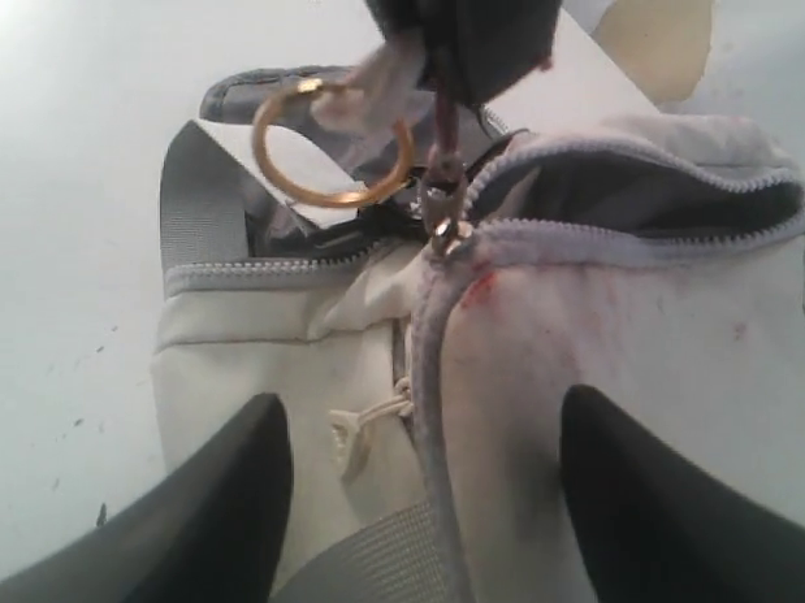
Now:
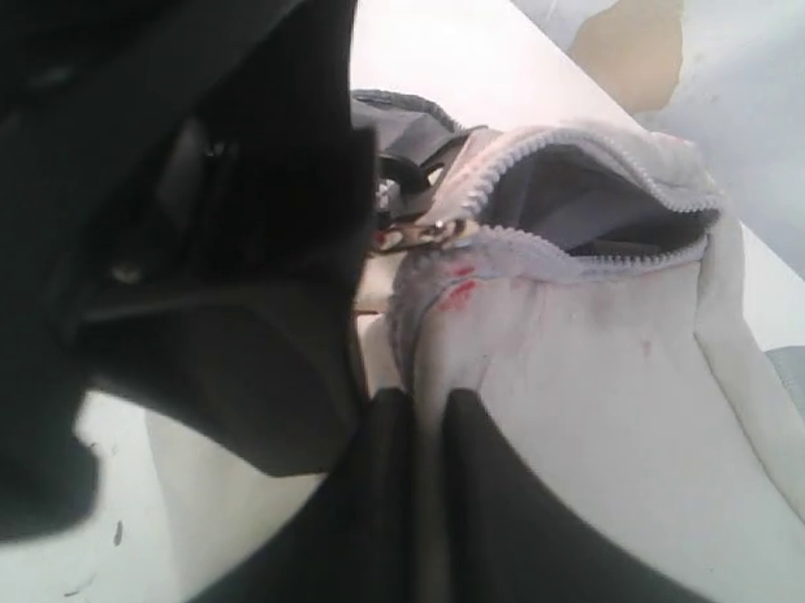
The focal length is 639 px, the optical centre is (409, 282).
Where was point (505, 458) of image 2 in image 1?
on the gripper
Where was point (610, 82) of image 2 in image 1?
[633, 68]
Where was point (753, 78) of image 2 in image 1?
[783, 71]
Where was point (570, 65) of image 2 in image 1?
[593, 48]
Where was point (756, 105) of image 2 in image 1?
[784, 99]
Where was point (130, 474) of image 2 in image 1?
[117, 447]
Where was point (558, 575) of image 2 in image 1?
on the gripper
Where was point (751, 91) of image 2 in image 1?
[780, 84]
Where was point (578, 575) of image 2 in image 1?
on the gripper
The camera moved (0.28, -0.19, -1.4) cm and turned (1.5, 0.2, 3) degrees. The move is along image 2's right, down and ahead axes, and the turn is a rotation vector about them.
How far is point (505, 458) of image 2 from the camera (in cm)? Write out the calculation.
Same point in image 1: it moves with the camera, so can't triangulate
Depth by eye ≈ 9.2 cm
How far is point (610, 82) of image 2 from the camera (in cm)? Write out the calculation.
Same point in image 1: (633, 68)
Lens distortion: small
Corrected for the turn = (633, 68) rotated by (-1.5, -0.2, -3) degrees = (618, 75)
Shift in x = 618 − 610 = 8 px, too small to triangulate
Depth by eye ≈ 61.1 cm
